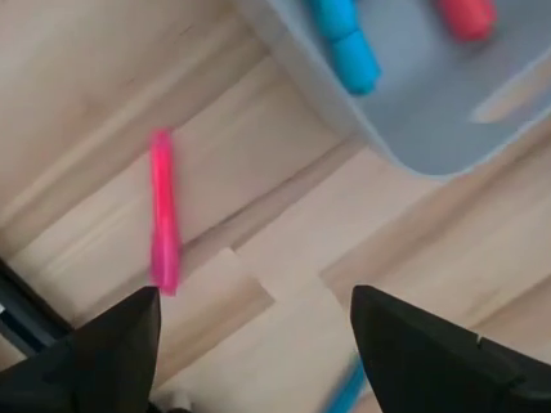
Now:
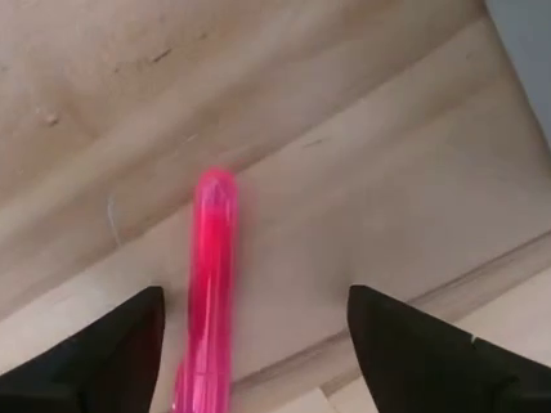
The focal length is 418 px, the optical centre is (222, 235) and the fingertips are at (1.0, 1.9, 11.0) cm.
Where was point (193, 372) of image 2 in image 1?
[160, 235]
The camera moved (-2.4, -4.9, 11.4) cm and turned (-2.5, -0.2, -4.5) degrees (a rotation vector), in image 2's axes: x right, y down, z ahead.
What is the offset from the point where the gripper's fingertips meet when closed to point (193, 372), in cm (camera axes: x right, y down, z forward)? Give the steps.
Same point in image 1: (160, 235)
Lens distortion: small
Corrected for the turn = (160, 235) rotated by (2.5, 0.2, 4.5) degrees = (162, 212)
Shift in y = 212 - 372 = -160 px
Pixels from centre = 212 - 235 = -23 px
Depth = (focal length * move down - pixels from centre * move ahead) / shift = (418 * (-4.9) - (-23) * 11.4) / (-160) = (-2048.2 - (-262.2)) / (-160) = -1786 / (-160) = 11.2 cm
Right of the camera = (x - centre x) * depth / focal length = (193 - 222) * 11.2 / 418 = -0.8 cm
Down from the camera = (y - centre y) * depth / focal length = (372 - 235) * 11.2 / 418 = 3.7 cm
From the fingertips = (right, down, depth) - fingertips = (-0.8, 3.7, 11.2) - (1.0, 1.9, 11.0) = (-1.8, 1.8, 0.2) cm
Between the fingers? maybe
